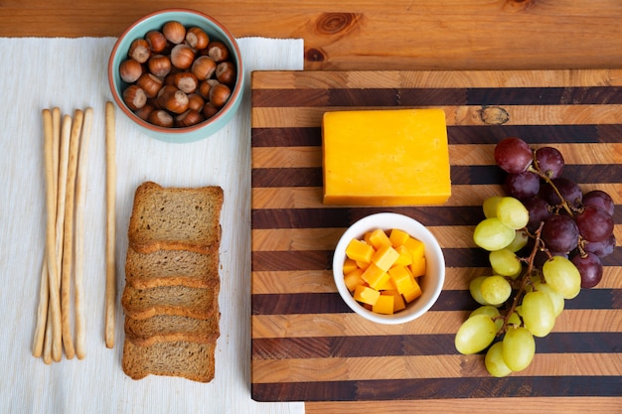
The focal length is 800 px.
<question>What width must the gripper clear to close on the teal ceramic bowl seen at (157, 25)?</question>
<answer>~11.8 cm</answer>
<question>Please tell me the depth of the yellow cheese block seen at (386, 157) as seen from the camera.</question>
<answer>~66.0 cm</answer>
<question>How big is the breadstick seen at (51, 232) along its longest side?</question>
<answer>~21.8 cm</answer>
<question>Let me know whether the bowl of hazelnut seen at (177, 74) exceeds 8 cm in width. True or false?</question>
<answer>True</answer>
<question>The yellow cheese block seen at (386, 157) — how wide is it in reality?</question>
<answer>~10.3 cm</answer>
